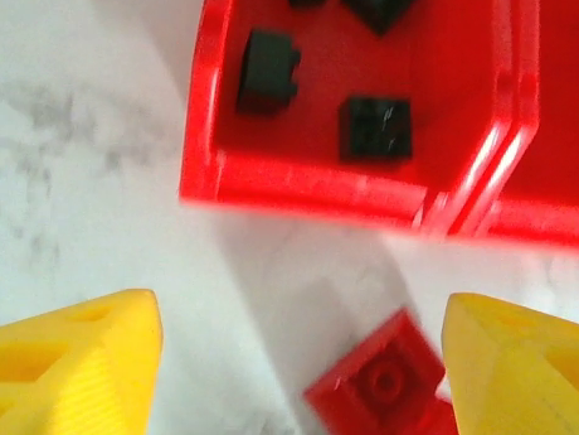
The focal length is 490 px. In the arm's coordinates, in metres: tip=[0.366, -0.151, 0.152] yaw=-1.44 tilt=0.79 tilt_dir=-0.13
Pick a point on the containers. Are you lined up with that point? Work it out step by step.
Containers: at (312, 188)
Going straight down, the gripper lands at: (226, 297)
Offset right in the image ≈ 0.030 m
Offset up in the image ≈ 0.044 m
Image right, in the arm's axes = (cos(yaw), sin(yaw)) = (cos(-1.44), sin(-1.44)) = (0.130, -0.991)
Image up, in the arm's axes = (-sin(yaw), cos(yaw)) = (0.991, 0.130)
Move = offset right * image right + offset up * image up = 0.030 * (0.130, -0.991) + 0.044 * (0.991, 0.130) = (0.048, -0.024) m
Goal = tip + move = (0.366, -0.151) + (0.048, -0.024) = (0.414, -0.175) m
Length of the move = sqrt(0.048^2 + (-0.024)^2) = 0.054 m
Lined up (within 0.02 m)? 0.054 >= 0.02, so no
